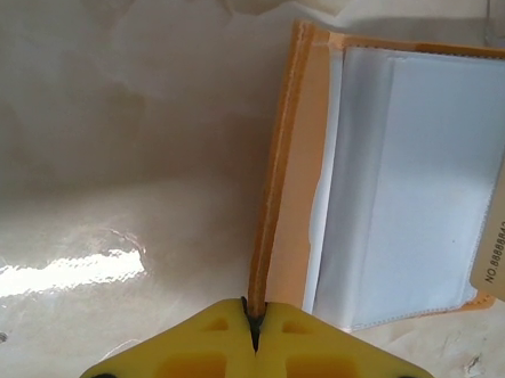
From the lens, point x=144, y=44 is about 11 centimetres away.
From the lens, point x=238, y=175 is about 14 centimetres away.
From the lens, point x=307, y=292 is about 16 centimetres away.
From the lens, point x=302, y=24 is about 13 centimetres away.
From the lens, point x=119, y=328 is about 14 centimetres away.
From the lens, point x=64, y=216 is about 12 centimetres away.
